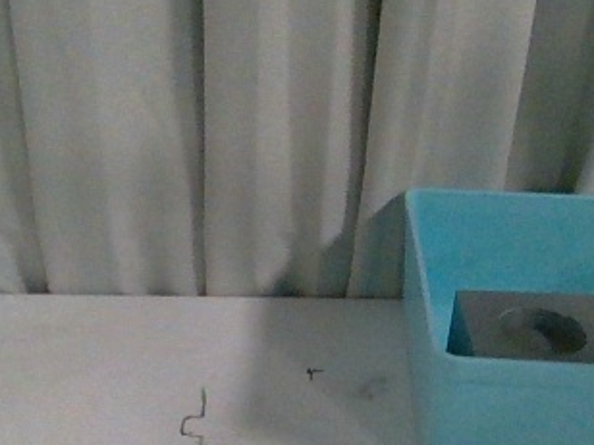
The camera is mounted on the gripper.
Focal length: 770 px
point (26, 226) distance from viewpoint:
0.618 m
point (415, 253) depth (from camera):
0.523 m
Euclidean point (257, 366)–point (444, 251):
0.179 m
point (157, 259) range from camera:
0.637 m
